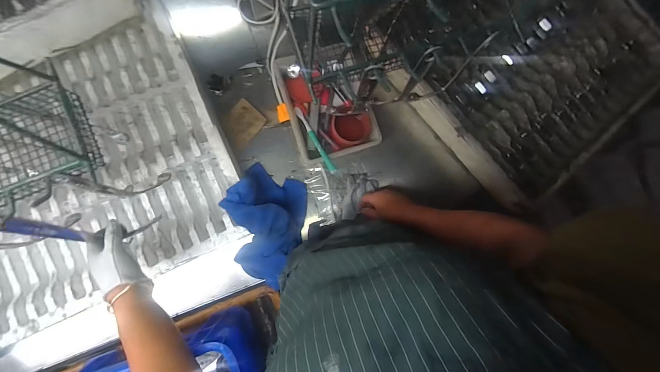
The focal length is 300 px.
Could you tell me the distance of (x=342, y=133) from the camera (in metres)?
0.667

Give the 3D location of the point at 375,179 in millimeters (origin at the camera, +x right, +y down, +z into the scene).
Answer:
(106, -16, 695)

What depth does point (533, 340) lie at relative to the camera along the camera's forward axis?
0.194 meters

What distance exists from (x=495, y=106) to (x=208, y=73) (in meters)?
0.650

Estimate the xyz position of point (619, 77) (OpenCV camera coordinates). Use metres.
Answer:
(0.658, -0.246, 0.680)

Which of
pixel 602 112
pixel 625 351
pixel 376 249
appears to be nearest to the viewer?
pixel 625 351

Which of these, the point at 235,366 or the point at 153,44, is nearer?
the point at 235,366

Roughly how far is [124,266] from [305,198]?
1.192ft

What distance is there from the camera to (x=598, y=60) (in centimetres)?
68.2

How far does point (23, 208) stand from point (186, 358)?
1.364ft

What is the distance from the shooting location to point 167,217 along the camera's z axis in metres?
0.598

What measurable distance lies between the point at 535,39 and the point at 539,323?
0.737m

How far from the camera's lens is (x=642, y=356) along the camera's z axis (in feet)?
0.544

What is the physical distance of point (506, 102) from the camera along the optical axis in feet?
2.185

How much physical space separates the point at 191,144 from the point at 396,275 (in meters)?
0.480

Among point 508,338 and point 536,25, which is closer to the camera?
point 508,338

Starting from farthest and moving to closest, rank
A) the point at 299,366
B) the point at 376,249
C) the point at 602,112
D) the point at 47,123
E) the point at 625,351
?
the point at 602,112
the point at 47,123
the point at 376,249
the point at 299,366
the point at 625,351

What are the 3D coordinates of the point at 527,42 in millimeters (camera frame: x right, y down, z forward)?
(460, -334, 696)

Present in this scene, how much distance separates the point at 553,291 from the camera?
0.218 meters

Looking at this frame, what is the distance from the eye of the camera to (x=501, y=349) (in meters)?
0.196

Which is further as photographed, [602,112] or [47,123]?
[602,112]

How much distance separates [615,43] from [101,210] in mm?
1156

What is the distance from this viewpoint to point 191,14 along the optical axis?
2.314ft
